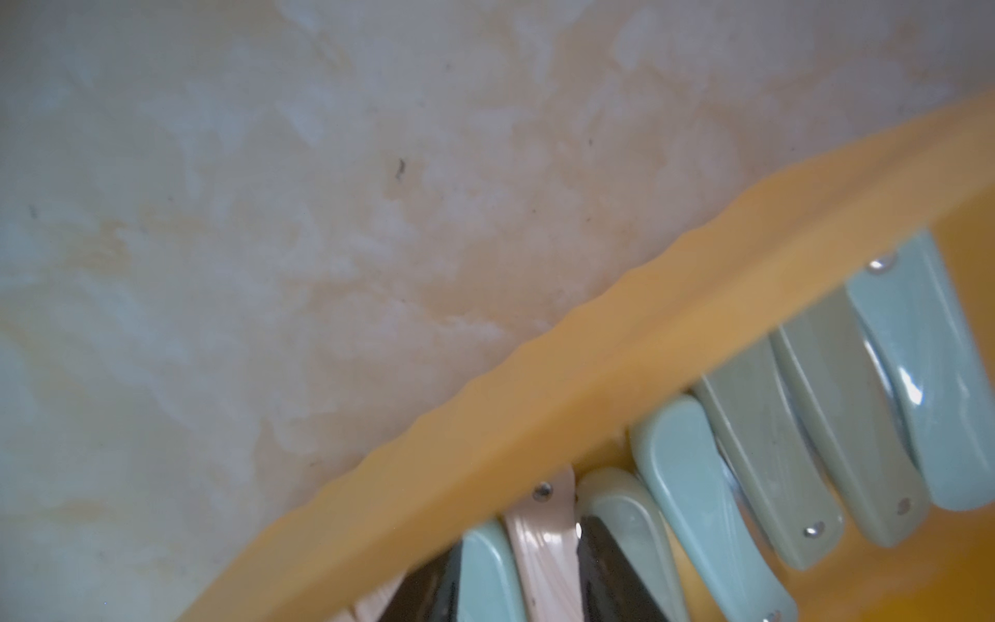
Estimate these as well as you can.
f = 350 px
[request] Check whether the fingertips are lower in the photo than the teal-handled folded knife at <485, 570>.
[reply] no
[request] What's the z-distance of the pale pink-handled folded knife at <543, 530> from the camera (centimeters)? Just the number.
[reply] 9.6
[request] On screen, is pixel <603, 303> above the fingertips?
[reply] yes
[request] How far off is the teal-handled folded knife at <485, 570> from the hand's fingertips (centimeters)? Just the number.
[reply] 1.5
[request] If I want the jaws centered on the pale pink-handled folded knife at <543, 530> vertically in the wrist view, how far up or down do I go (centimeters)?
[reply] 0.3 down
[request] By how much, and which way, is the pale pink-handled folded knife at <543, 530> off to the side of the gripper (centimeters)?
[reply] 1.0 to the right
